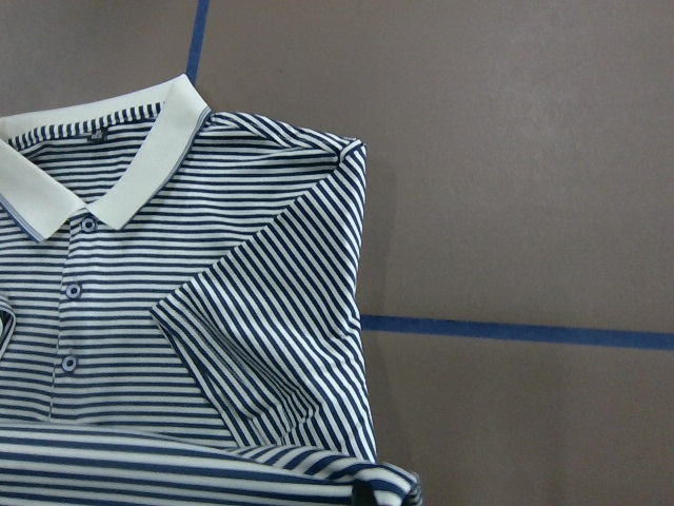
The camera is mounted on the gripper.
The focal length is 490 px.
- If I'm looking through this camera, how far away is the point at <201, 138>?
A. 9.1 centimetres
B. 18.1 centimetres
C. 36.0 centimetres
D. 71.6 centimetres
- C. 36.0 centimetres
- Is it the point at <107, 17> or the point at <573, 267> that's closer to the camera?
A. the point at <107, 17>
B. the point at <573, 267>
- B. the point at <573, 267>
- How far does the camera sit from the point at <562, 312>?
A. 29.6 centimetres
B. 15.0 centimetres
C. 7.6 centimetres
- A. 29.6 centimetres
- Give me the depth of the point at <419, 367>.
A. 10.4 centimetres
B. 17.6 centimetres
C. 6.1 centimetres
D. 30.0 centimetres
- D. 30.0 centimetres
